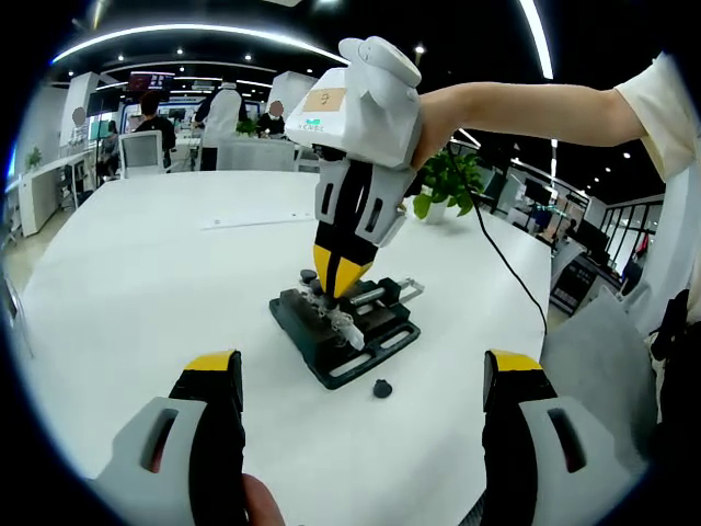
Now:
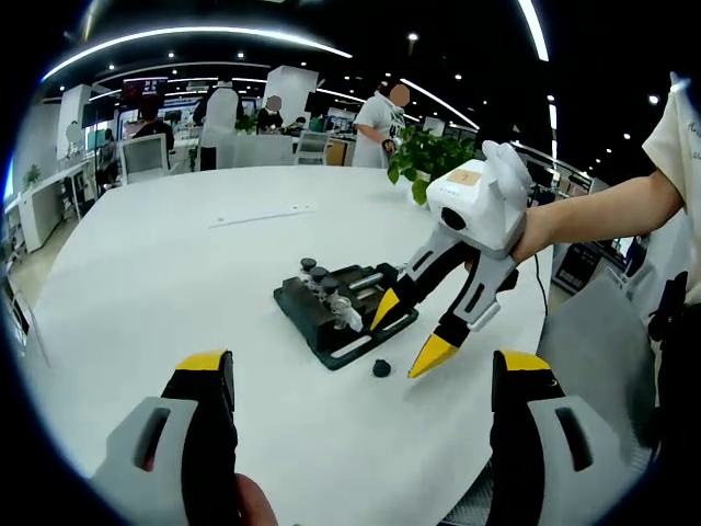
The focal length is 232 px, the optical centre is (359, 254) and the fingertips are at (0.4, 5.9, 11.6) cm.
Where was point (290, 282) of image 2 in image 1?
[288, 293]
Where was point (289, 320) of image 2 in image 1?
[286, 334]
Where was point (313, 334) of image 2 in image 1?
[311, 351]
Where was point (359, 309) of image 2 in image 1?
[361, 326]
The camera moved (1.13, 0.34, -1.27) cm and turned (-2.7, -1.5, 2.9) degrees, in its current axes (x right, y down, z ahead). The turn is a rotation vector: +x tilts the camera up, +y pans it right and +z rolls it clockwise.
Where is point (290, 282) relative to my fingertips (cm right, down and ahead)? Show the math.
Match in image 1: (288, 293)
Lens distortion: small
Without the rotation = (288, 293) rotated by (2.7, 1.5, -2.9) degrees = (297, 285)
Parallax in x = 297 - 290 = 7 px, too small to triangulate
Estimated depth: about 25.9 cm
Right of the camera: about -8.0 cm
Down from the camera: about 3.2 cm
Offset = (right, down, depth) - fingertips = (-8.0, 3.2, 25.9) - (0.4, 5.9, 11.6) = (-8.4, -2.7, 14.3) cm
Between the fingers? no
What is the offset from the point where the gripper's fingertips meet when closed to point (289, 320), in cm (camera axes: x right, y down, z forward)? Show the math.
Match in image 1: (286, 334)
Lens distortion: small
Without the rotation = (286, 334) rotated by (2.7, 1.5, -2.9) degrees = (297, 325)
Parallax in x = 297 - 289 = 8 px, too small to triangulate
Estimated depth: about 26.3 cm
Right of the camera: about -8.4 cm
Down from the camera: about 7.9 cm
Offset = (right, down, depth) - fingertips = (-8.4, 7.9, 26.3) - (0.4, 5.9, 11.6) = (-8.8, 2.0, 14.7) cm
Between the fingers? no
